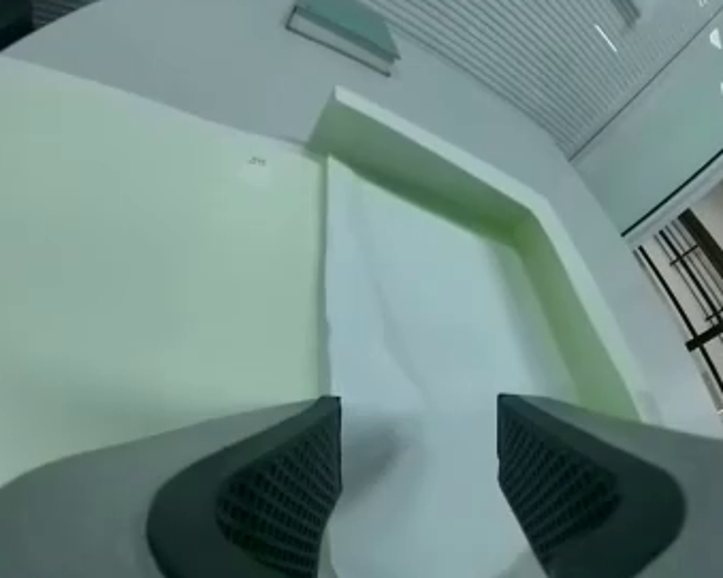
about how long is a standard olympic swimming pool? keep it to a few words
50 metres

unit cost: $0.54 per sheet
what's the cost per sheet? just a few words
$0.54 per sheet

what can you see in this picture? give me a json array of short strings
["two dark textured gripper fingers", "pale green flat surface", "white sheet-like surface", "raised pale green edge", "ribbed white panel", "black bars"]

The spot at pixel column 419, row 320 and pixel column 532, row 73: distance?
Straight line: 96.7 cm.

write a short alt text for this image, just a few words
gripper over a pale green and white surface

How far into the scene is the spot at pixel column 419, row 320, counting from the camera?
The depth is 19.8 cm.

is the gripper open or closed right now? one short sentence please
the gripper is open.

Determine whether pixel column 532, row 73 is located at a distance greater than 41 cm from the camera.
yes

